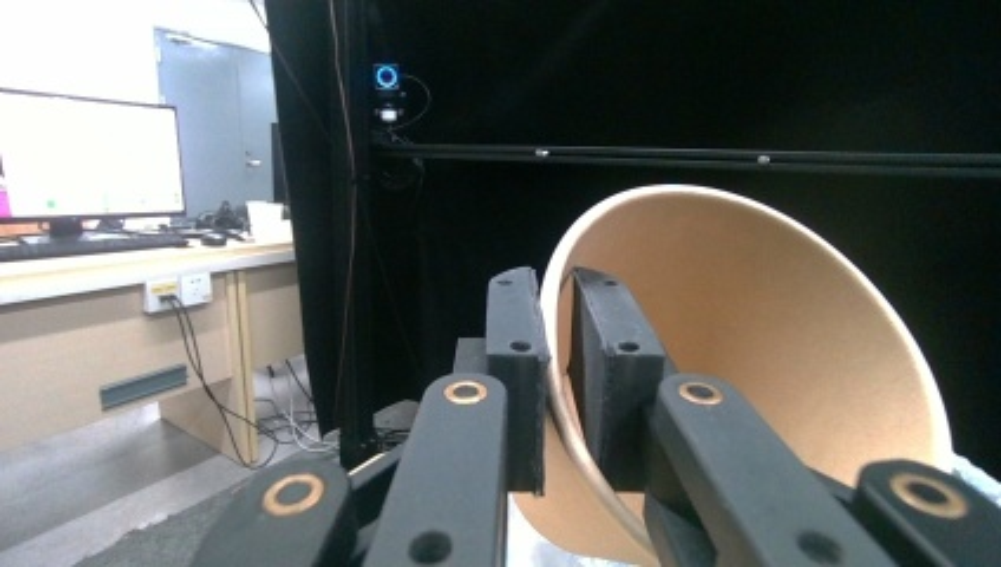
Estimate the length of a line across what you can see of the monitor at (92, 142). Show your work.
Physical size ≈ 34.5 cm
Edge pixels: (92, 100), (92, 218)
Size in pixels = 218 - 100 = 118 px
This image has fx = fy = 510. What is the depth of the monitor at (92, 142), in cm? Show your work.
Distance = focal length × physical size / size in pixels = 510 × 34.5 / 118 = 149.1 cm
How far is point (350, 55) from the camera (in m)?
1.380
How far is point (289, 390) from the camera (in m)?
2.205
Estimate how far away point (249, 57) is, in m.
4.348
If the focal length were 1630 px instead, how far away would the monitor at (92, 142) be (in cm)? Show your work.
Distance = focal length × physical size / size in pixels = 1630 × 34.5 / 118 = 476.6 cm
